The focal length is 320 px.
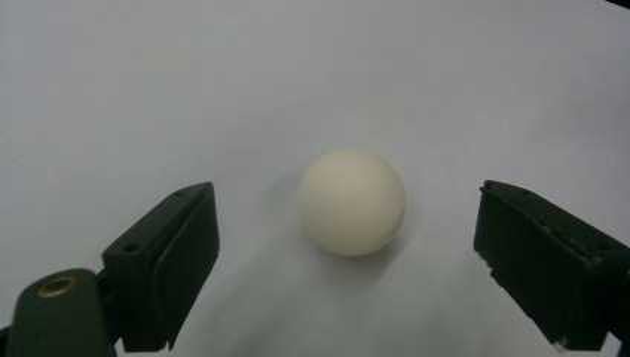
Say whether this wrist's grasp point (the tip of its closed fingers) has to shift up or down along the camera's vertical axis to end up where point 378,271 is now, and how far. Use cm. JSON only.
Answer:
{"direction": "down", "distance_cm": 3.0}

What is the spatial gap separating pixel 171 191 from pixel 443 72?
17.9 cm

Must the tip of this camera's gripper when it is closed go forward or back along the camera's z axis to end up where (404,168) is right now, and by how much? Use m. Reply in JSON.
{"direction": "forward", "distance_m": 0.047}

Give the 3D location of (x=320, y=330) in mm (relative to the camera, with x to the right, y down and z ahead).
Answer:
(2, 54, 114)

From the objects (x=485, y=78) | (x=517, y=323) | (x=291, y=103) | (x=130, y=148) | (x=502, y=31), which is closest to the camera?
(x=517, y=323)

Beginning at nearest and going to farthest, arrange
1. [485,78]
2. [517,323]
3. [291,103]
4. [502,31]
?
1. [517,323]
2. [291,103]
3. [485,78]
4. [502,31]

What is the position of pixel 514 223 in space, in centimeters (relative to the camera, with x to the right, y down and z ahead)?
(4.2, 1.0, 6.8)

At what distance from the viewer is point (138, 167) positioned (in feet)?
0.492

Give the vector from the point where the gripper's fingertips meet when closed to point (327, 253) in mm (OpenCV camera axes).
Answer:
(-5, 23, 18)

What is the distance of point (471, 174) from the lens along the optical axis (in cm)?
16.1

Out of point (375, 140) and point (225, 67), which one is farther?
point (225, 67)

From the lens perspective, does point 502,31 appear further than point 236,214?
Yes

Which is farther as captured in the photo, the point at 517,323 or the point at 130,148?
the point at 130,148

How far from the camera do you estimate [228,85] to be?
18.7 centimetres

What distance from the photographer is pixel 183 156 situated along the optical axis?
155 mm

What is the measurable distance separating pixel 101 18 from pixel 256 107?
13.7 cm

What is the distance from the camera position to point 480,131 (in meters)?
0.180

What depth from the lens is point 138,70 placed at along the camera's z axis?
0.621 ft

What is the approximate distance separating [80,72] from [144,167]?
0.086 metres

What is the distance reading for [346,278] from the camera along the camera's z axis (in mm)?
126

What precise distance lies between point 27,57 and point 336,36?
7.49 inches

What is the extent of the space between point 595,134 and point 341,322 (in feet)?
0.606

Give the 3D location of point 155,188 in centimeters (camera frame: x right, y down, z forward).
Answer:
(-7.2, 0.4, 14.4)

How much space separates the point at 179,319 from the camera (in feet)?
0.236

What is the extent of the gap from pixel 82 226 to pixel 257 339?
86 millimetres

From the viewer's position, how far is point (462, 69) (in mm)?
214

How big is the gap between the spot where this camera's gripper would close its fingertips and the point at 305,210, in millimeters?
14
